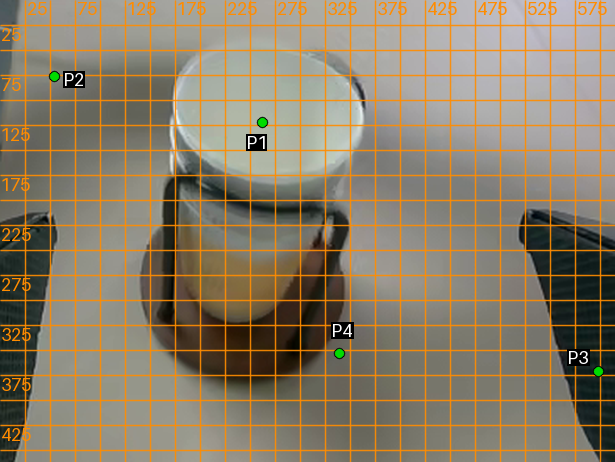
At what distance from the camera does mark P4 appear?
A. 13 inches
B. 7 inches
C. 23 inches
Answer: A. 13 inches
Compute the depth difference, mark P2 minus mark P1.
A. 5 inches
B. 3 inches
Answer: A. 5 inches
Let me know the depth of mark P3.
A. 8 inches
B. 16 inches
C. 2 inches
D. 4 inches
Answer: D. 4 inches
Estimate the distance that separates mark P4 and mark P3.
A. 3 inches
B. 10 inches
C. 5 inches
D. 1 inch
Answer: B. 10 inches
